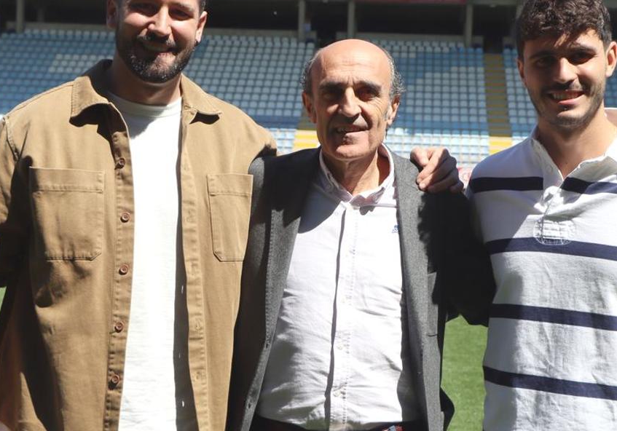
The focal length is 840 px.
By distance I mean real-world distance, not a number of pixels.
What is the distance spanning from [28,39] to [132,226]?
3058cm

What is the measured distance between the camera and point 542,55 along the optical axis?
222 centimetres

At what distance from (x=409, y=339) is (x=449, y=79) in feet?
87.9

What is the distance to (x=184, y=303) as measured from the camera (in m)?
2.31

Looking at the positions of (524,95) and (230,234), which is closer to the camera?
(230,234)

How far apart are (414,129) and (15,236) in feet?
80.2

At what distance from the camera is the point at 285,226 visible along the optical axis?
94.3 inches

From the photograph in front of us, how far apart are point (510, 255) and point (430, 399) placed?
0.45 meters

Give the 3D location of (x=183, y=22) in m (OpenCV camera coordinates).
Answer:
(-0.35, -0.54, 2.39)

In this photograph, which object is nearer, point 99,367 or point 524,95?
point 99,367

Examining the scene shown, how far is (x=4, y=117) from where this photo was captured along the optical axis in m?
2.34

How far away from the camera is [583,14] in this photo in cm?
217

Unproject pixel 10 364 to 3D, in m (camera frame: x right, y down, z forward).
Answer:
(-0.81, 0.41, 2.32)

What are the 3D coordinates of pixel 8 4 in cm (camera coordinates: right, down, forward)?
(-1121, -788, 3212)

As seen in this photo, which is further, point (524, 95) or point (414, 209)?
point (524, 95)

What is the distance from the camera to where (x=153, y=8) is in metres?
2.37

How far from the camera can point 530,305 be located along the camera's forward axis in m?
2.19

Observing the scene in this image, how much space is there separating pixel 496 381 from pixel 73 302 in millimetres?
1161

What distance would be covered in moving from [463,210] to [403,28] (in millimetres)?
29291

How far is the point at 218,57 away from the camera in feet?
96.9

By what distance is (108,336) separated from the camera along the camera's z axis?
2.25 metres
